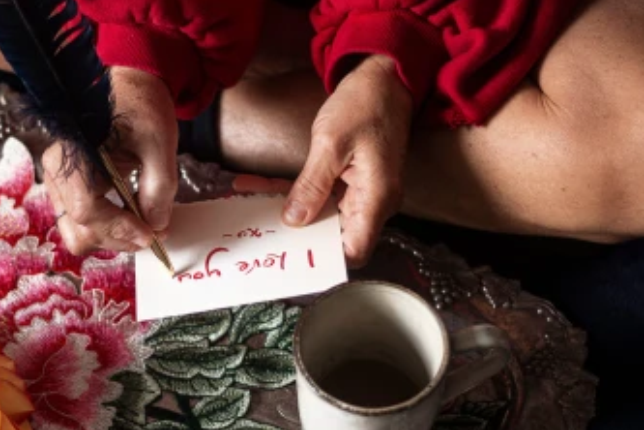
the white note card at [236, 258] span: 0.115m
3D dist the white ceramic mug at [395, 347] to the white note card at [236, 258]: 0.103m
